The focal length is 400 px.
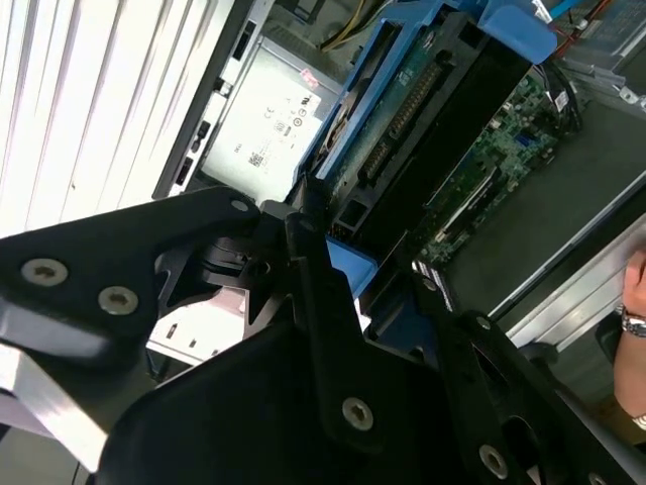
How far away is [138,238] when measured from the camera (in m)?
0.081

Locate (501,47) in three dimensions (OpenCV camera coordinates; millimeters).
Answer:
(46, -49, 101)

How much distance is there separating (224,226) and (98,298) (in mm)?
38

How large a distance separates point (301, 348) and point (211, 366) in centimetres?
1.7

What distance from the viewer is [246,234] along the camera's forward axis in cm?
10.8

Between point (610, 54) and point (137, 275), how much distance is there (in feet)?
1.253

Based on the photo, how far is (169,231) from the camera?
0.087 m

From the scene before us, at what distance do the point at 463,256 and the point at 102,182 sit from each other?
47.9 cm

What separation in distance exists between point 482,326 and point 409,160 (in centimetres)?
5.3

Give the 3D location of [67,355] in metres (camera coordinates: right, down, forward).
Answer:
(-0.040, 0.018, 0.063)

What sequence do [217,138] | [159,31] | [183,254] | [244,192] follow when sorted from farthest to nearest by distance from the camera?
[159,31] > [244,192] > [217,138] > [183,254]

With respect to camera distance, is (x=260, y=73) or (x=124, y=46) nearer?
(x=260, y=73)

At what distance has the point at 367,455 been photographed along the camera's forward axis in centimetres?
6.0

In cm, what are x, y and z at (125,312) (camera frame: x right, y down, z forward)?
(-3.3, 1.2, 6.7)

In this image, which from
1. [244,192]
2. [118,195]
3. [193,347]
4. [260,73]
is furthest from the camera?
[193,347]

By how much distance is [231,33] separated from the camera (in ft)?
0.886

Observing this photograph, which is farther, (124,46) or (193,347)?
(193,347)

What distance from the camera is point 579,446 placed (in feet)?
0.279

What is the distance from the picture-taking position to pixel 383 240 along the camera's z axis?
129 millimetres

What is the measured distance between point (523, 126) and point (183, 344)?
593mm

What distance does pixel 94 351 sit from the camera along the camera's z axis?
2.46 inches

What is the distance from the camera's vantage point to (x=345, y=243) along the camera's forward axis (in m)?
0.128
